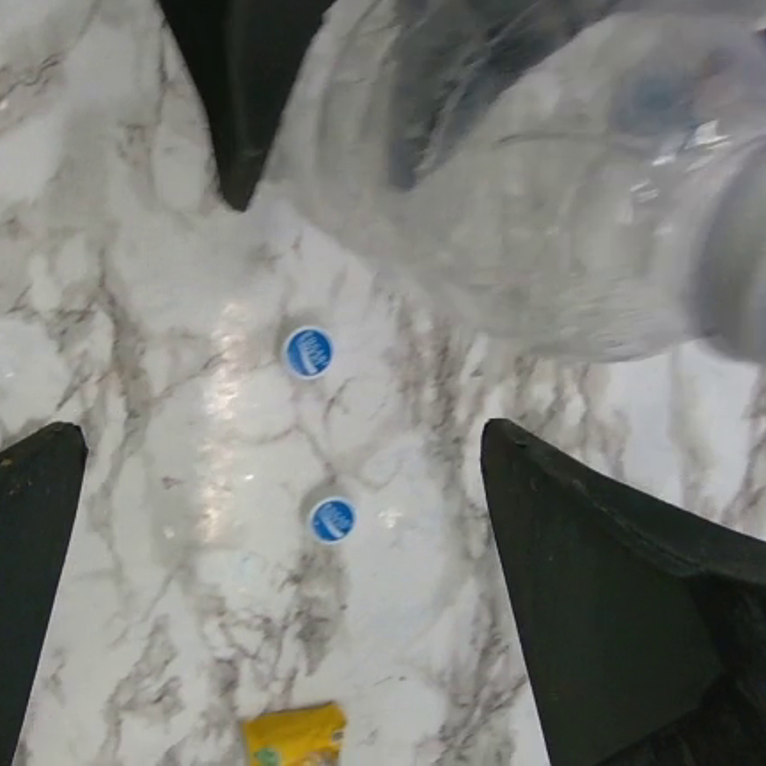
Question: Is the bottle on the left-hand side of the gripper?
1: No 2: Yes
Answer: 1

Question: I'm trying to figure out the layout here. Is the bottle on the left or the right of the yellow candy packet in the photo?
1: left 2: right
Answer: 2

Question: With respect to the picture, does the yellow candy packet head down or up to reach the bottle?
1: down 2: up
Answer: 2

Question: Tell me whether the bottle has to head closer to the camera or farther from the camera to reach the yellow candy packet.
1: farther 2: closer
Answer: 1

